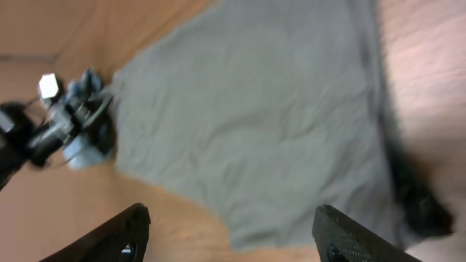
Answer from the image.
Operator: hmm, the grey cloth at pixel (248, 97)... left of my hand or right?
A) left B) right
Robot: B
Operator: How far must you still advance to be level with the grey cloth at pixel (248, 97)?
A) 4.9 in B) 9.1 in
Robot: B
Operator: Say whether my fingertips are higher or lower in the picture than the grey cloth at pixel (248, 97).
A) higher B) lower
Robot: B
